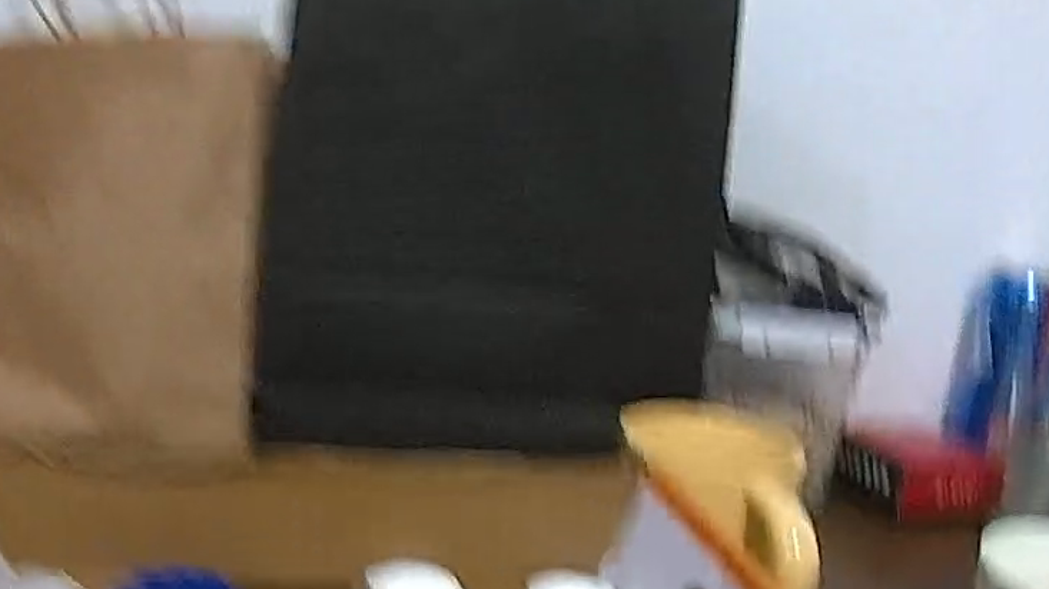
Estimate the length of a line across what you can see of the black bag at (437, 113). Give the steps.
Physical size: about 24.9 cm
Edge pixels: (278, 100), (727, 137)
Size in the image = sqrt((727 - 278)^2 + (137 - 100)^2) = 451 px
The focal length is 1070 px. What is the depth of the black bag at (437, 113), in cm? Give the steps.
Depth = focal length * physical size / size in the image = 1070 * 24.9 / 451 = 59.1 cm
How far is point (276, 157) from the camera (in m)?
0.56
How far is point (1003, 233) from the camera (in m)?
0.70
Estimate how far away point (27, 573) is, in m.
0.47
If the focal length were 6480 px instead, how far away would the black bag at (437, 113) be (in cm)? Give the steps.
Depth = focal length * physical size / size in the image = 6480 * 24.9 / 451 = 357.8 cm
